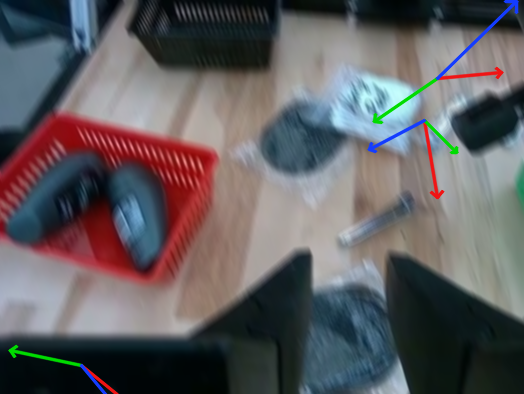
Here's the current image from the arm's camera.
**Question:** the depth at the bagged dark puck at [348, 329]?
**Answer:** 0.268 m

